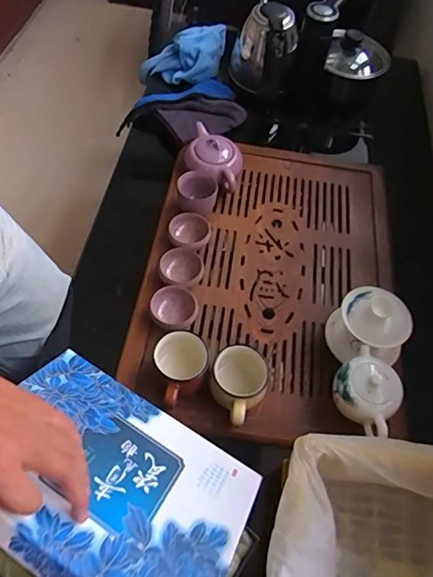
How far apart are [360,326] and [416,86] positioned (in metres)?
0.701

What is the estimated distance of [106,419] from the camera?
452mm

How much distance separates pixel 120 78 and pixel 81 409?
201.4 centimetres

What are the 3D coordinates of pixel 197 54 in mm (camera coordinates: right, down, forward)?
(-39, -487, 938)

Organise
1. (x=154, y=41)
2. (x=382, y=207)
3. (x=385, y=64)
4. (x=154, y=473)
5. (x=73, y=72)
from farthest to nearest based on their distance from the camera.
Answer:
(x=73, y=72) → (x=154, y=41) → (x=385, y=64) → (x=382, y=207) → (x=154, y=473)

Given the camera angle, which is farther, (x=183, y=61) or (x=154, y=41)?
(x=154, y=41)

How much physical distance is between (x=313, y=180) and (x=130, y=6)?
5.817 ft

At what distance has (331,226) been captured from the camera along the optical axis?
2.568 ft

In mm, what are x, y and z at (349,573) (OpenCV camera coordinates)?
(144, 309, 491)

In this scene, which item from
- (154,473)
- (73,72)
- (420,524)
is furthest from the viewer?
(73,72)

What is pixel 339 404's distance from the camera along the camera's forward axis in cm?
56.3

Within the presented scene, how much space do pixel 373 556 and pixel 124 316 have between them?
43.3 cm

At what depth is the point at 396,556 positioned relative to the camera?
514 mm

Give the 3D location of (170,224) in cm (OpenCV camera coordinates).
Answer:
(-7.2, -10.1, 70.8)

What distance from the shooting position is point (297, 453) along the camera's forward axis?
46.4 cm

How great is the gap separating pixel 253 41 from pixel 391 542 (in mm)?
911

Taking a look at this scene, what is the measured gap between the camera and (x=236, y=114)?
2.864 ft

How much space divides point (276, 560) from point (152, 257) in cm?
43.7

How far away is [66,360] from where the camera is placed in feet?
1.608

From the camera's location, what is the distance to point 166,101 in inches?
35.13

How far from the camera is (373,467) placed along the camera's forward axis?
1.545 ft

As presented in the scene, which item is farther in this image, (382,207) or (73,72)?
(73,72)

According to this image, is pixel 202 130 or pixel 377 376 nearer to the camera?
pixel 377 376
